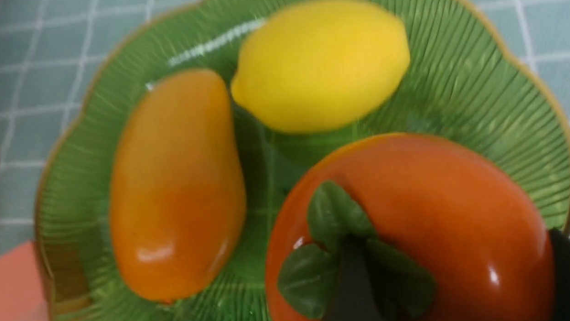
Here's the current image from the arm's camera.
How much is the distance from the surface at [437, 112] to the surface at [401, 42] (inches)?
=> 1.7 inches
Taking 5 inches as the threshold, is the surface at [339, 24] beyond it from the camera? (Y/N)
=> Y
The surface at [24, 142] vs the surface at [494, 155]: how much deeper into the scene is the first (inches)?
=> 4.2 inches
